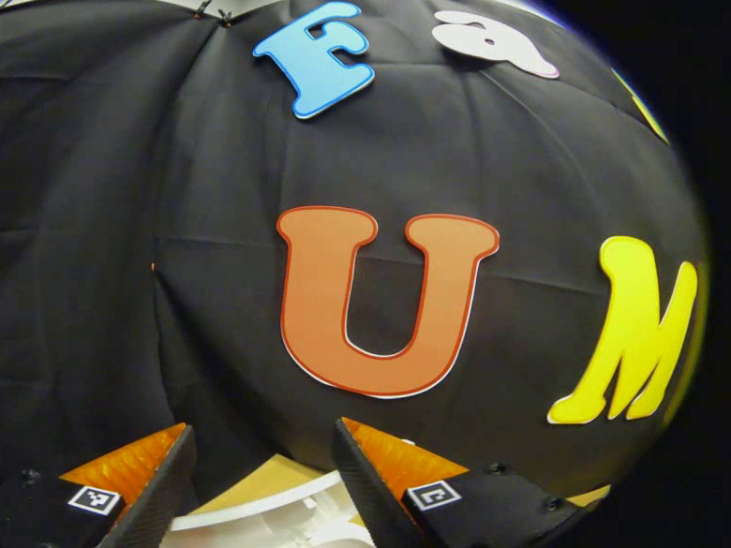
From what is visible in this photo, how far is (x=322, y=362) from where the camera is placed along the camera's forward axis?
39.9 cm

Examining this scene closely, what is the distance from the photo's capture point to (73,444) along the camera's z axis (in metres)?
0.288

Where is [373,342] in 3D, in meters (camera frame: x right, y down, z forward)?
(0.013, 0.101, 0.386)

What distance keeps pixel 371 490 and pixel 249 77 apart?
673 millimetres

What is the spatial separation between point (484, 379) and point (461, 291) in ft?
0.435

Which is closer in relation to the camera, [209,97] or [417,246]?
[417,246]

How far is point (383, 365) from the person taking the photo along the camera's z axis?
381 millimetres

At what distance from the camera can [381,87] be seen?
15.47 inches

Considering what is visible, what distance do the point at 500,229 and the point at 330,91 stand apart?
1.137ft

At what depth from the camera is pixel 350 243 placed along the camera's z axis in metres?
0.396

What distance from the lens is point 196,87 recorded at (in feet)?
1.513

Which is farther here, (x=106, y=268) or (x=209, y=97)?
(x=209, y=97)

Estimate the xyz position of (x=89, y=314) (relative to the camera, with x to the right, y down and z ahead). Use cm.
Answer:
(-48.2, 7.6, 36.0)

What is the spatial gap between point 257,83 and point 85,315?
1.965 ft

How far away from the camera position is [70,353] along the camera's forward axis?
0.323 m

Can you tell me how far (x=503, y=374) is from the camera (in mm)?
344

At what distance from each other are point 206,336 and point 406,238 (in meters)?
0.367

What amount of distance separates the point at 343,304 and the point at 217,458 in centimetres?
48.7

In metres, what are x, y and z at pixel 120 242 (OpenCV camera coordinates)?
(-0.437, -0.078, 0.409)

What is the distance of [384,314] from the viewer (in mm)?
385

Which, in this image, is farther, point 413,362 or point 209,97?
point 209,97
